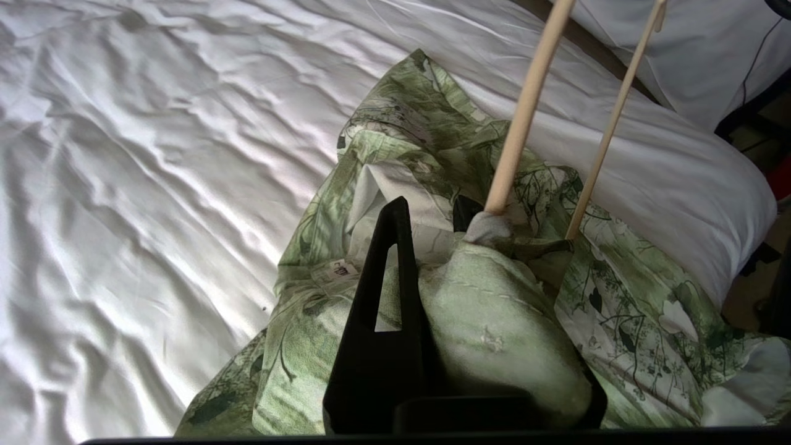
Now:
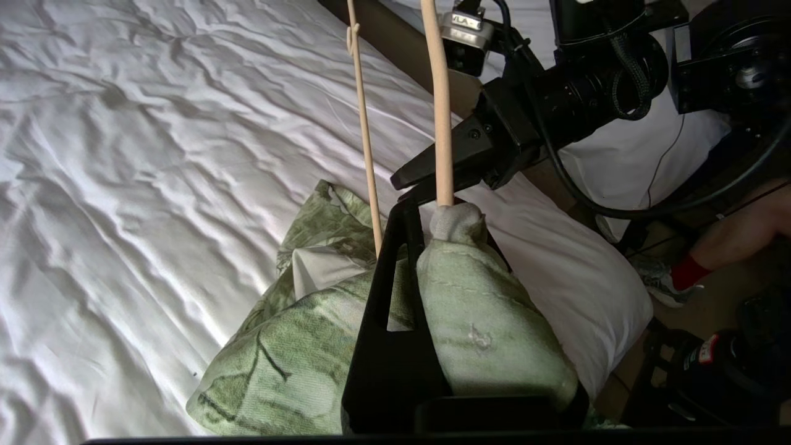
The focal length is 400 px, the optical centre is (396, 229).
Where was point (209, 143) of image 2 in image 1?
[242, 60]
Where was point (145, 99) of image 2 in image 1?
[166, 20]
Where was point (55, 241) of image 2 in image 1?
[96, 179]
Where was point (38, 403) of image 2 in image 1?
[107, 346]
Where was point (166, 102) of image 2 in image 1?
[189, 21]
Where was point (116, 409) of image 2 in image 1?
[187, 348]
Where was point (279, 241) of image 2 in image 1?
[335, 159]
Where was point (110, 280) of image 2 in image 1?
[159, 215]
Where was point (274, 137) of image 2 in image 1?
[314, 48]
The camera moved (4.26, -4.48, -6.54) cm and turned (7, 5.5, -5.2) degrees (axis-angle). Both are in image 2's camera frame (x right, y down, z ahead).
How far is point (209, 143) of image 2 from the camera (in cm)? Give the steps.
In image 1: (242, 60)
Lens distortion: small
Corrected for the turn = (242, 60) rotated by (-7, -5.5, 5.2) degrees = (218, 95)
Parallax in y = 95 - 143 = -48 px
Pixels from centre = 95 - 229 = -134 px
Depth = (focal length * move down - pixels from centre * move ahead) / parallax = (400 * (-4.48) - (-134) * (-6.54)) / (-48) = (-1792 - 876.36) / (-48) = -2668.36 / (-48) = 55.6 cm
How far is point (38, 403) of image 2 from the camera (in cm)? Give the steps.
In image 1: (107, 346)
Lens distortion: small
Corrected for the turn = (107, 346) rotated by (-7, -5.5, 5.2) degrees = (16, 381)
Parallax in x = 16 - 38 = -22 px
Pixels from centre = 16 - 396 = -380 px
Depth = (focal length * move right - pixels from centre * move ahead) / parallax = (400 * 4.26 - (-380) * (-6.54)) / (-22) = (1704 - 2485.2) / (-22) = -781.2 / (-22) = 35.5 cm
